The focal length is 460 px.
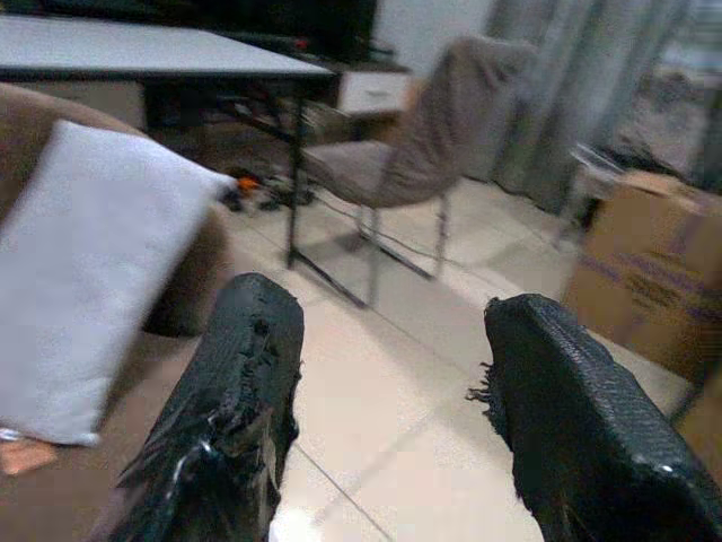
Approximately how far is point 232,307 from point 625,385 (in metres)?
0.061

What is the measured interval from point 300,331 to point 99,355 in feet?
1.948

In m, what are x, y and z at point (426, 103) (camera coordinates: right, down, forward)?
(0.172, -0.425, 1.200)

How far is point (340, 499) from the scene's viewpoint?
96.4 centimetres

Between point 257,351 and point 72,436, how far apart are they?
624 millimetres

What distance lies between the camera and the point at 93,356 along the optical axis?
58.0 cm

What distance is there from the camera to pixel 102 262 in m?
0.600

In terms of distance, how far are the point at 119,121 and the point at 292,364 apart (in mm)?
901

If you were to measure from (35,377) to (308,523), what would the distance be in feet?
1.941

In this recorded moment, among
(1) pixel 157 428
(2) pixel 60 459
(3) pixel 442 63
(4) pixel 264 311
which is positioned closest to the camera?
(1) pixel 157 428

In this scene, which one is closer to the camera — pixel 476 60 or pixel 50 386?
pixel 50 386

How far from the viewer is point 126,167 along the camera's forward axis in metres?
0.642

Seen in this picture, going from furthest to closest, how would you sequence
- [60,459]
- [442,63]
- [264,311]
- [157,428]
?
1. [442,63]
2. [60,459]
3. [264,311]
4. [157,428]

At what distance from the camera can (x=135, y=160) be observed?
648 millimetres

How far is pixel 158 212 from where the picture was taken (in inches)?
24.76

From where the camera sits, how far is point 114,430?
598 mm

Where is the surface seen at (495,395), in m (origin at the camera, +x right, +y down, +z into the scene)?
(0.028, 0.026, 0.094)

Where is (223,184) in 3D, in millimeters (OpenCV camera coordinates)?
(-202, -121, 680)

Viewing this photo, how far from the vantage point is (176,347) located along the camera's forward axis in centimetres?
75.4

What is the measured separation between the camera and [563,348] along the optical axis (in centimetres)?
7.3

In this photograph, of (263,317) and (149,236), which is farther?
(149,236)

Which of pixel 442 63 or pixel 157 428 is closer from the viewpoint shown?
pixel 157 428

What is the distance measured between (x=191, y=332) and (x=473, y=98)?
92.5cm
